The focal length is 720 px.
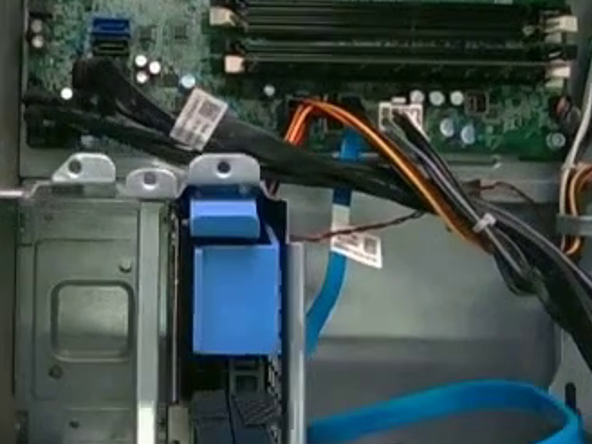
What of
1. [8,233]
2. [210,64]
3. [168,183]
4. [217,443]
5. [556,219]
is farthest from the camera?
[556,219]

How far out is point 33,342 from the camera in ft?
1.037

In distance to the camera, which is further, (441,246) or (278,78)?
(441,246)

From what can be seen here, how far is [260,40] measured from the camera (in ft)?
0.997

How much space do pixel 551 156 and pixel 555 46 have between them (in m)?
0.050

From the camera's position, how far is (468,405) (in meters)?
0.217

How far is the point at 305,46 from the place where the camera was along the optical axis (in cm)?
30.7

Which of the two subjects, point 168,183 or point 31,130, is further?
point 31,130

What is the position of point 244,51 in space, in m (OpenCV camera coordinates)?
(-0.022, -0.072, 0.299)

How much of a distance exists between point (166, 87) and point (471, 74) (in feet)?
0.439

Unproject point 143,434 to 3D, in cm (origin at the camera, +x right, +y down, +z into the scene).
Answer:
(-3.7, 5.2, 17.7)

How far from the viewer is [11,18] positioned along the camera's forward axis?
0.271 metres

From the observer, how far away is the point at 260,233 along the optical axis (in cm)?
18.2

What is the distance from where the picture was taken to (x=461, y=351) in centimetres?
35.5

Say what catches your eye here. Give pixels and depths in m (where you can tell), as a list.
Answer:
- metal drive cage [82,331]: 0.321 m
- disk [237,293]: 0.176 m
- blue data cable [464,397]

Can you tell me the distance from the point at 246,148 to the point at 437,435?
182 mm

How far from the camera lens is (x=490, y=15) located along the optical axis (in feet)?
1.073

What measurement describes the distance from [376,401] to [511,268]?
107 millimetres
